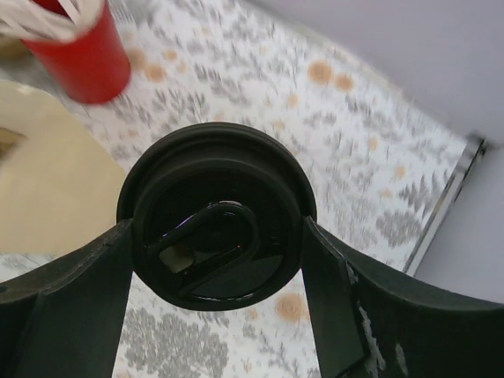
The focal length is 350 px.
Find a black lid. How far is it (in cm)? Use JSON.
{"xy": [217, 197], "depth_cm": 14.1}
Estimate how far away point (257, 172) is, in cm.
13.4
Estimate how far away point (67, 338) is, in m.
0.08
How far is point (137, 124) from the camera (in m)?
0.51
